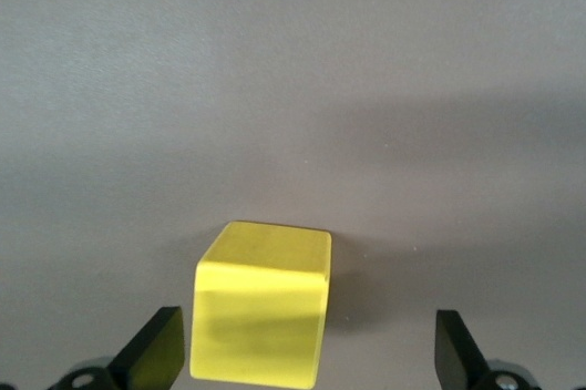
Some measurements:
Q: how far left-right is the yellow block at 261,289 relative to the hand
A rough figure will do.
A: Something like 0.02 m to the left.
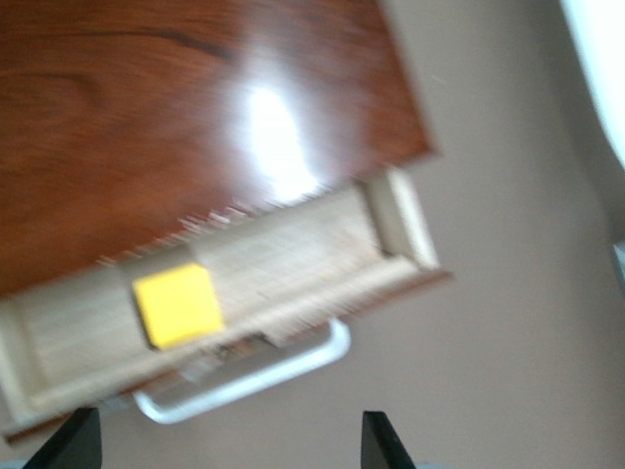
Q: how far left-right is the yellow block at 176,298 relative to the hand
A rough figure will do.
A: Something like 0.06 m to the left.
